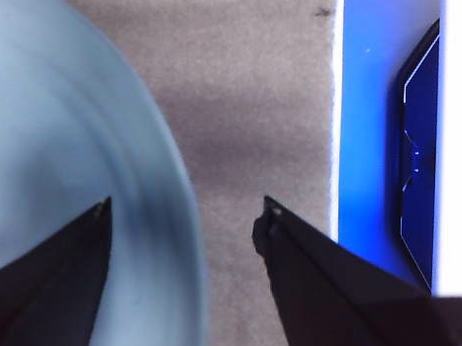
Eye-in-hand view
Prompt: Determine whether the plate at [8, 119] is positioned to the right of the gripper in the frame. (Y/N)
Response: N

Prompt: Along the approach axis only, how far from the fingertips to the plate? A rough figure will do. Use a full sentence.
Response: Looking down the gripper's axis, the fingertips are behind the plate by 0.06 m.

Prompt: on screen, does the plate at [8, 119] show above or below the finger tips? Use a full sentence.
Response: The plate at [8, 119] appears above the finger tips in the photo.

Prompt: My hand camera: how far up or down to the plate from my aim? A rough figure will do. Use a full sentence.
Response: In the wrist camera image, the vertical offset of the plate from the gripper's pointing line is 0.01 m up.

